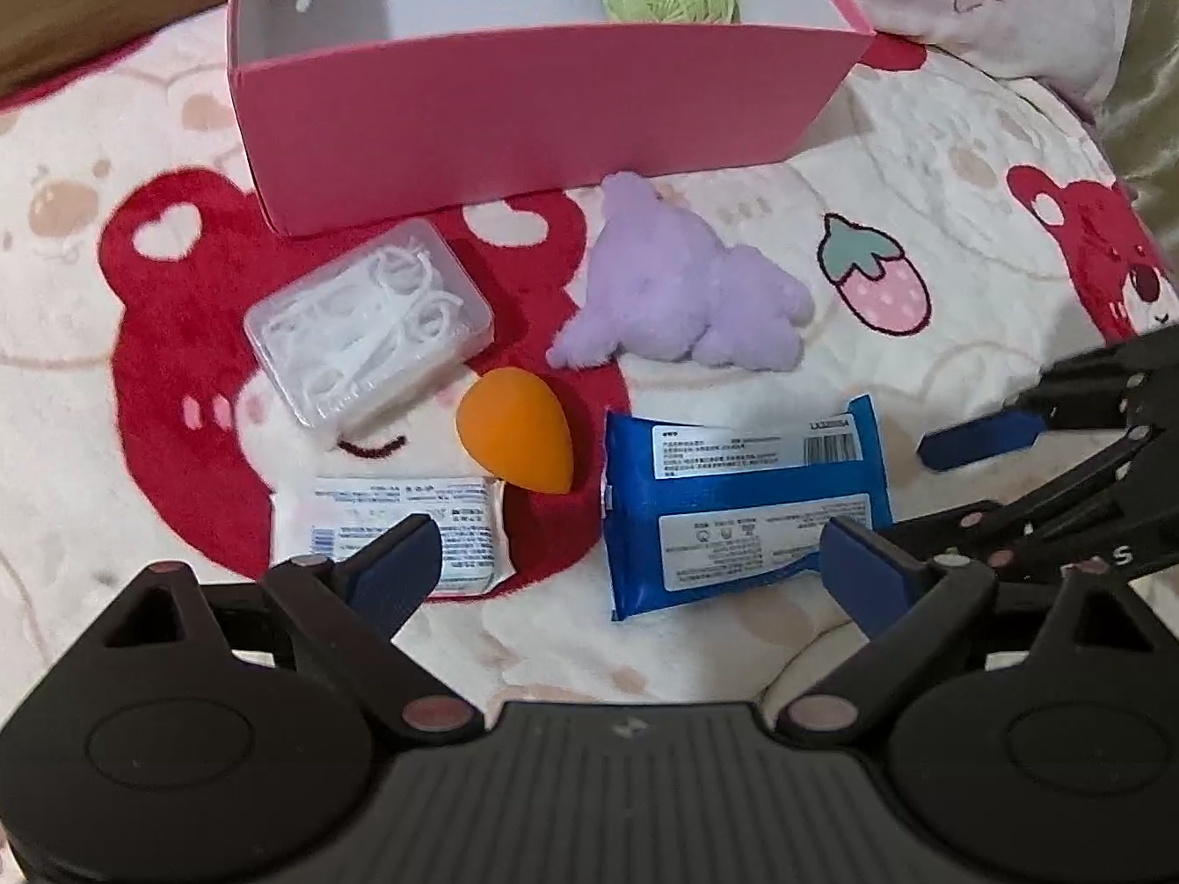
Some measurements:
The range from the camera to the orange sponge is 23.0 centimeters.
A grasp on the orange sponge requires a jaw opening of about 4.1 centimeters.
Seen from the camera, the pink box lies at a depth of 18.7 centimeters.
